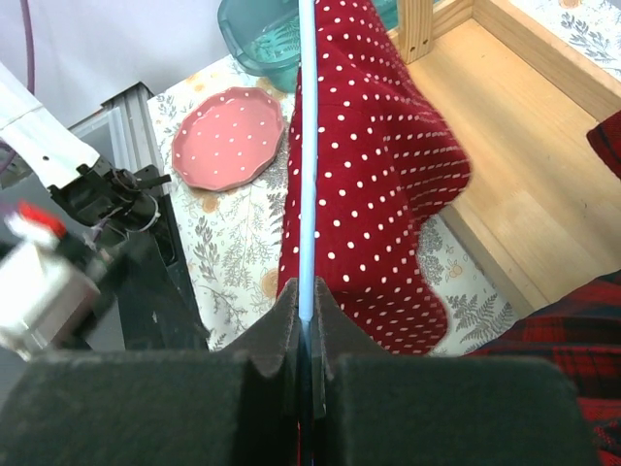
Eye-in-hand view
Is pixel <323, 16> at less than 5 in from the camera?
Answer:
no
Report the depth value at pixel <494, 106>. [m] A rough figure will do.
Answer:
0.51 m
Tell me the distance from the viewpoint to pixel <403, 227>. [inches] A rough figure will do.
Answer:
9 in
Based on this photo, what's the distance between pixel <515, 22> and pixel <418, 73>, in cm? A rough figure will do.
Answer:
14 cm
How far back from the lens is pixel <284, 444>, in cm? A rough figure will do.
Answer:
7 cm
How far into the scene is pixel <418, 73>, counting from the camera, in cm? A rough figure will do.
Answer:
57 cm
